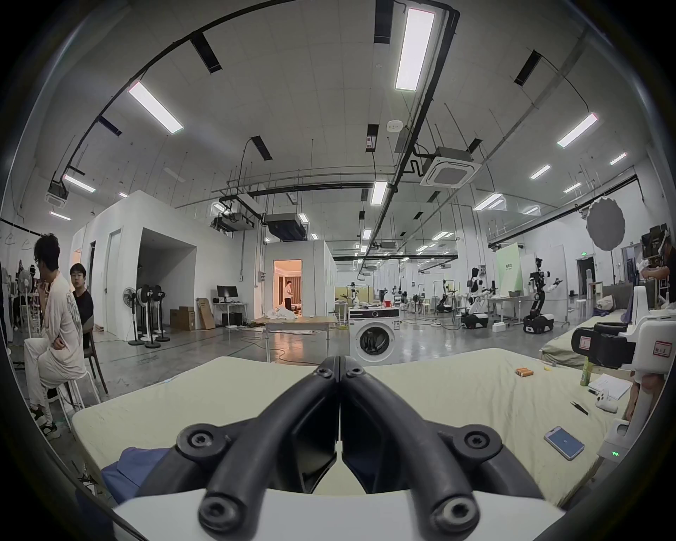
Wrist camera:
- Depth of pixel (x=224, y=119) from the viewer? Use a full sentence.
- The range from the camera to pixel (x=224, y=119) is 3.638 meters.
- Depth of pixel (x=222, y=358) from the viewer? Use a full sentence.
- The range from the camera to pixel (x=222, y=358) is 1.136 meters.
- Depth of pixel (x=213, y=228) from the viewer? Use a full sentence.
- The range from the camera to pixel (x=213, y=228) is 5.479 meters.
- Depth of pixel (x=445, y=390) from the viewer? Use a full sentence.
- The range from the camera to pixel (x=445, y=390) is 0.695 meters.
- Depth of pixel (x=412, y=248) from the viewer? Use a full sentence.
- The range from the camera to pixel (x=412, y=248) is 9.235 meters.
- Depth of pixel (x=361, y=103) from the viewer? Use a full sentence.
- The range from the camera to pixel (x=361, y=103) is 3.631 meters.
